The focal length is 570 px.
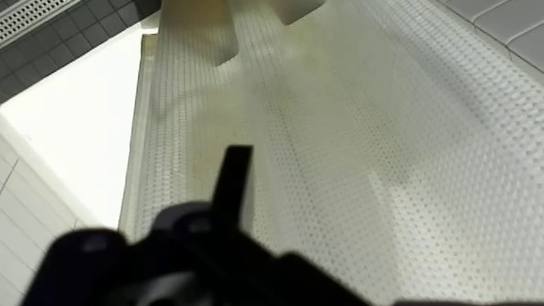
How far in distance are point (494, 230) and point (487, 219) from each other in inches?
0.47

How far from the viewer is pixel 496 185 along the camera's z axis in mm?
418

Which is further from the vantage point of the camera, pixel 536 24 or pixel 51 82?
pixel 51 82

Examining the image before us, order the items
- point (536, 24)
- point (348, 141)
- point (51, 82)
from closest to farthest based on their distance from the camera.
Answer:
point (536, 24) < point (348, 141) < point (51, 82)

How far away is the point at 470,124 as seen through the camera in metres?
0.471

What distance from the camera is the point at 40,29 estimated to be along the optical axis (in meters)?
1.535

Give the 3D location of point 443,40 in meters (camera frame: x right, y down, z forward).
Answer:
(0.175, -0.114, 0.565)

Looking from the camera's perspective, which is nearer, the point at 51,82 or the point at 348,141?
the point at 348,141

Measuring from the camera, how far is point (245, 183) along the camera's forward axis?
0.134 meters

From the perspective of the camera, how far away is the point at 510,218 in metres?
0.395

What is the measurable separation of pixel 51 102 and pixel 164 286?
158.1 centimetres

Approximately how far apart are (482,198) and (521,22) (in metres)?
0.216

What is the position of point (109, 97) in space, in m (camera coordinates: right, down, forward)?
(-0.441, -0.153, 1.578)

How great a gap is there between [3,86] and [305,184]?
4.199 ft

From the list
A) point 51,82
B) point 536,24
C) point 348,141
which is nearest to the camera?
point 536,24

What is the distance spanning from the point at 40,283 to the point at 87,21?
5.128 ft

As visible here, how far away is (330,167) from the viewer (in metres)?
0.604

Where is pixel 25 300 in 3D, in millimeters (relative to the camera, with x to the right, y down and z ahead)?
(-39, 23, 94)

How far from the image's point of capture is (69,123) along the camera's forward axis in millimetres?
1603

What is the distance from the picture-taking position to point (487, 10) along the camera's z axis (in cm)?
59.3

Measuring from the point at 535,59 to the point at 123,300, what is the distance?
0.467 metres

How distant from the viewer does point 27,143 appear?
63.40 inches
